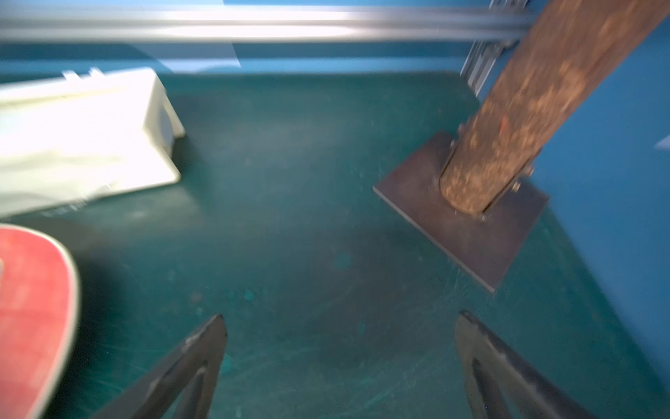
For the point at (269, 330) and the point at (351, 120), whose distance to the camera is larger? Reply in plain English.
The point at (351, 120) is the more distant one.
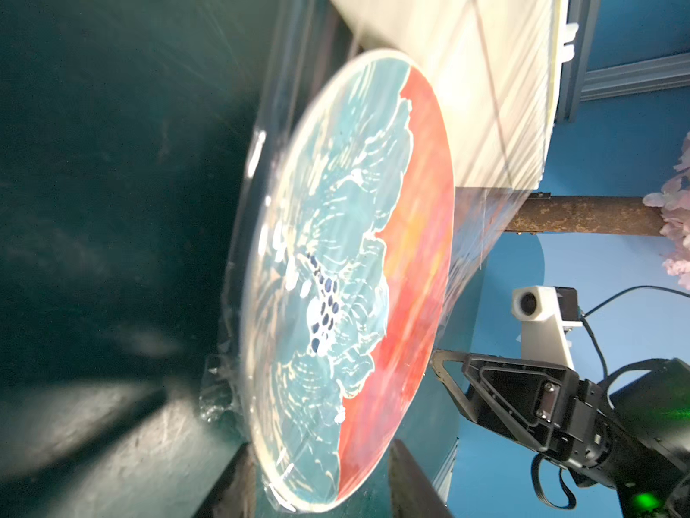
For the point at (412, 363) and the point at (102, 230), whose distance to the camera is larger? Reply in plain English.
The point at (412, 363) is the more distant one.
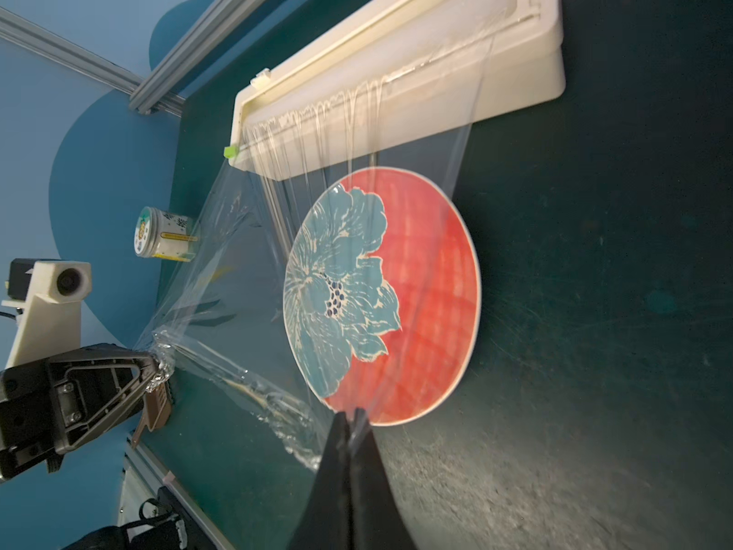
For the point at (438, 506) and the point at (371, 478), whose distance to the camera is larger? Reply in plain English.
The point at (438, 506) is the more distant one.
